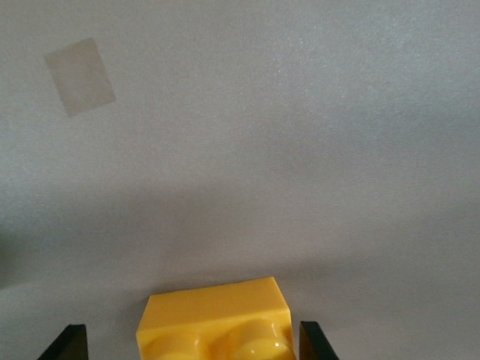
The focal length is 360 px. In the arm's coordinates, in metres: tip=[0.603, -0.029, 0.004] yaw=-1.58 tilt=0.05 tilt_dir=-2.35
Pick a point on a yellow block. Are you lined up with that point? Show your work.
Yellow block: pixel (216, 340)
Spot straight below the gripper: (195, 330)
Gap right in the picture ≈ 0.010 m
Gap up in the picture ≈ 0.006 m, ignoring height (the point only appears below the landing spot because of the viewpoint)
Picture right, in the arm's axes = (cos(yaw), sin(yaw)) = (cos(-1.58), sin(-1.58)) = (-0.009, -1.000)
Picture up, in the arm's axes = (-sin(yaw), cos(yaw)) = (1.000, -0.009)
Move = gap right · picture right + gap up · picture up = 0.010 · (-0.009, -1.000) + 0.006 · (1.000, -0.009) = (0.006, -0.010) m
Target = tip + move = (0.603, -0.029) + (0.006, -0.010) = (0.609, -0.039) m
Length of the move = √(0.006² + (-0.010)²) = 0.012 m
Lined up (within 0.02 m)? 0.012 < 0.02, so yes
